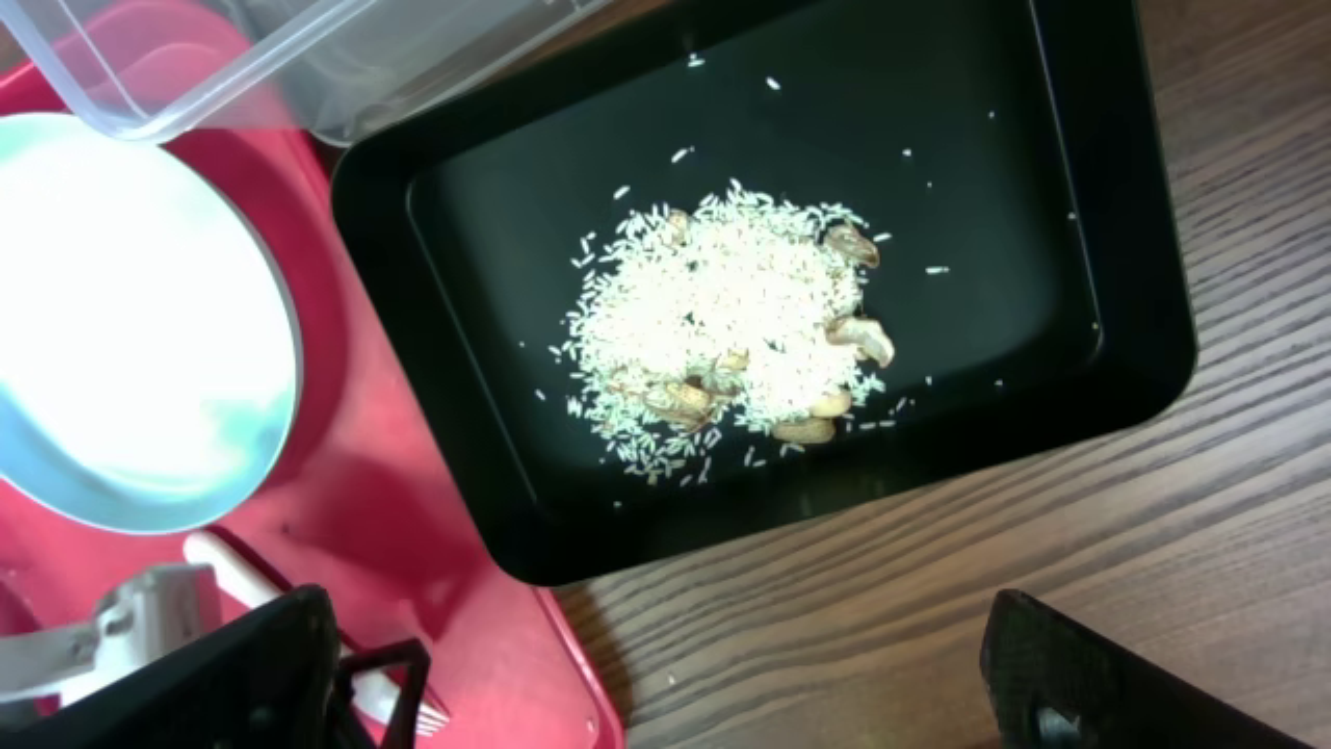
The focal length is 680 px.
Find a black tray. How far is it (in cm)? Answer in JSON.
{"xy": [1047, 333], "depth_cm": 26.5}
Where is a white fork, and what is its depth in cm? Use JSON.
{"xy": [242, 581], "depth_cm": 33.1}
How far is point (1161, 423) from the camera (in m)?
0.27
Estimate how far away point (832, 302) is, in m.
0.27
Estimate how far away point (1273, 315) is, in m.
0.26
